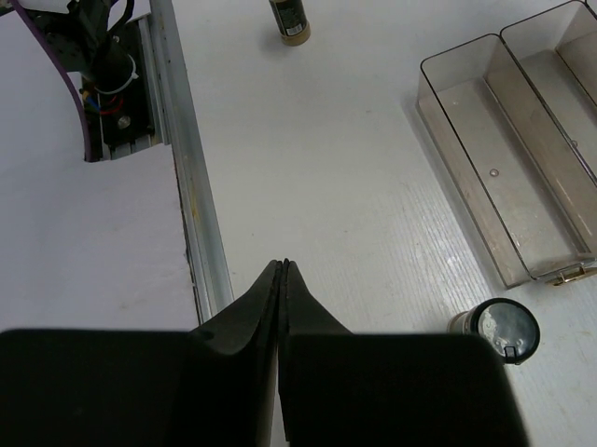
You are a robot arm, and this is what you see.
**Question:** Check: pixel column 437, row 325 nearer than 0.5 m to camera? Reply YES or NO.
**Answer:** YES

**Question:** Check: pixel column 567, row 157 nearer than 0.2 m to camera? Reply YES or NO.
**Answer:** NO

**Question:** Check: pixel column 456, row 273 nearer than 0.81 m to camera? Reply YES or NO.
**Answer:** YES

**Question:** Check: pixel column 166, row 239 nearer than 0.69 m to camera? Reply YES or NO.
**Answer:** YES

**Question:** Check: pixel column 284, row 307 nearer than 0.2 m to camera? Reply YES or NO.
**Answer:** YES

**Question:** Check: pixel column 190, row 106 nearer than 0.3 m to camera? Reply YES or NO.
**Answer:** NO

